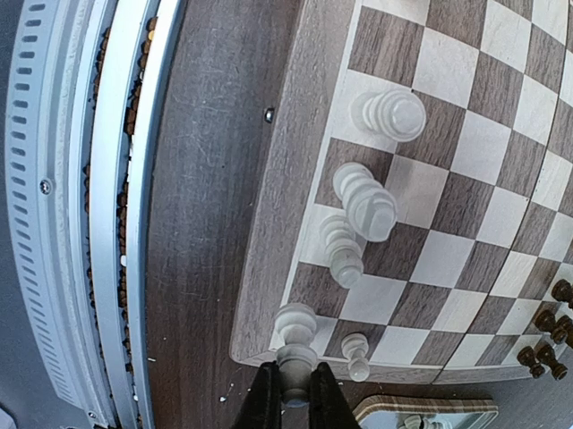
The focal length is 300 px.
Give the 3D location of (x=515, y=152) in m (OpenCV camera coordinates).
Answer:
(0.115, -0.031, 0.124)

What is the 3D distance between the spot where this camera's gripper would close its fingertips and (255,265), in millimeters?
66

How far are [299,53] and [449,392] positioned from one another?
29.4cm

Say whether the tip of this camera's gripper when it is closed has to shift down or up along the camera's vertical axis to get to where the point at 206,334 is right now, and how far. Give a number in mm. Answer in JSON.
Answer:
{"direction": "down", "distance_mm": 32}

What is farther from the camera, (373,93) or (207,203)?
(207,203)

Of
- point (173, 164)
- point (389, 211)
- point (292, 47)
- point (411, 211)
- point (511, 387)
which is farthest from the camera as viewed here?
point (511, 387)

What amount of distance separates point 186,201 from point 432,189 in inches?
5.10

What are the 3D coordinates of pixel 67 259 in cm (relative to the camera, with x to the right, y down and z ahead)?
(-16.1, 3.4, 17.7)

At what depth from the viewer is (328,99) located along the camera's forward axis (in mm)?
122

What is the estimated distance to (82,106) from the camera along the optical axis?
14.4cm

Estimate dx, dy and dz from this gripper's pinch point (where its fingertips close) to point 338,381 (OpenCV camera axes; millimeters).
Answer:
(36, 77, 118)

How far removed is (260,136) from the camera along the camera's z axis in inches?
5.98

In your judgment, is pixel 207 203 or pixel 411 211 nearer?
pixel 411 211

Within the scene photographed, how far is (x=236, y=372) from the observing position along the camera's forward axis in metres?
0.21

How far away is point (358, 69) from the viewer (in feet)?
0.38

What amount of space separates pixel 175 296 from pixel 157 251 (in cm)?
3.4

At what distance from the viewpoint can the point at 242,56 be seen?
5.43 inches

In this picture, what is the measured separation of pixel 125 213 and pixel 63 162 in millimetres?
54

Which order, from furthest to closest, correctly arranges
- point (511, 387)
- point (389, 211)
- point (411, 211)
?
point (511, 387) → point (411, 211) → point (389, 211)

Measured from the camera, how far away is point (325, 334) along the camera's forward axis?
0.16 m

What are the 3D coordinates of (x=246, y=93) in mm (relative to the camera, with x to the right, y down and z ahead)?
(-22, -60, 144)

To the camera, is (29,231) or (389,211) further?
(29,231)

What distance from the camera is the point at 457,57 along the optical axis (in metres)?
0.11

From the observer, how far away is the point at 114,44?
133 mm

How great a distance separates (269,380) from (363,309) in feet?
0.30

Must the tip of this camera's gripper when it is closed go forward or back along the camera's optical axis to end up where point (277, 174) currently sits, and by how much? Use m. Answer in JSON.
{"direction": "forward", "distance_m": 0.041}

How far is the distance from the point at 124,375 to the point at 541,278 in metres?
0.34
